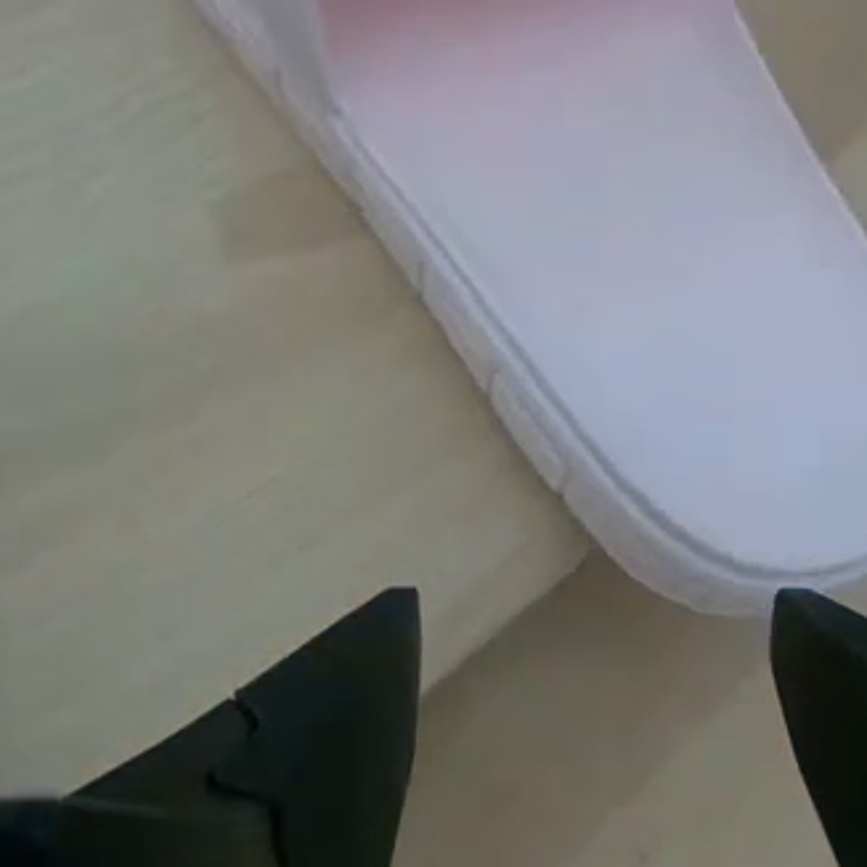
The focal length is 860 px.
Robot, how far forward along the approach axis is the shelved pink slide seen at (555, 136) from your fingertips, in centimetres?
Around 8 cm
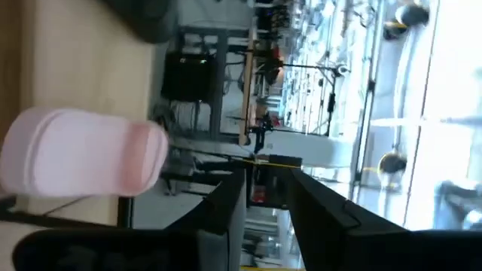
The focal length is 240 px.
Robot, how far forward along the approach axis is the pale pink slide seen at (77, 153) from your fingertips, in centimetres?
Around 11 cm
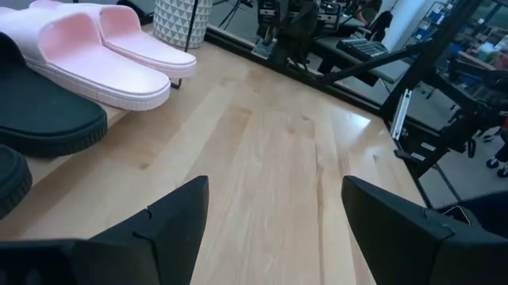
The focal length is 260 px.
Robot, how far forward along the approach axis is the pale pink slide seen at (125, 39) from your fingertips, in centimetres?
Around 33 cm
